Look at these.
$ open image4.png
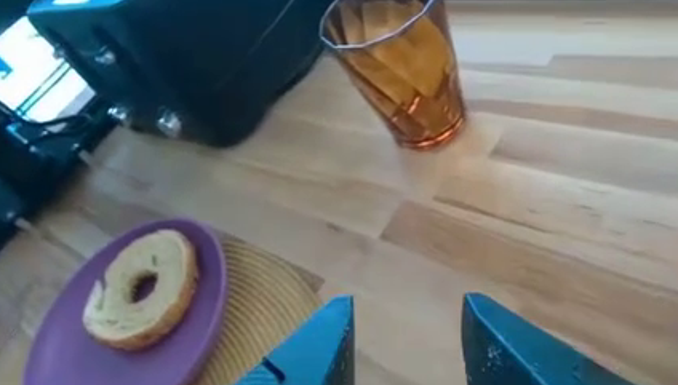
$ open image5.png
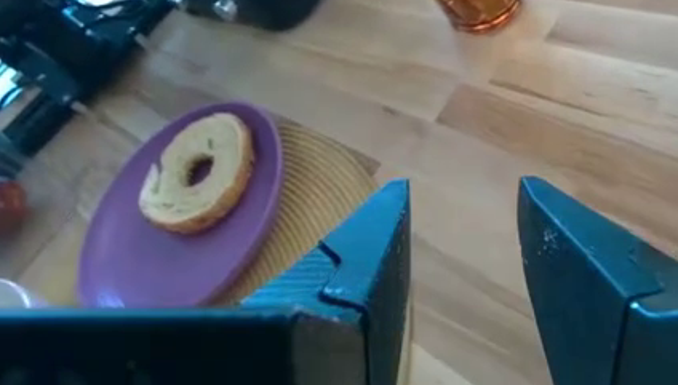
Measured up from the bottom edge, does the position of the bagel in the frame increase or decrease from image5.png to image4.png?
decrease
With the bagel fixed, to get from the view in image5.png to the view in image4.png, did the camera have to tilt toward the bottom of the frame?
no
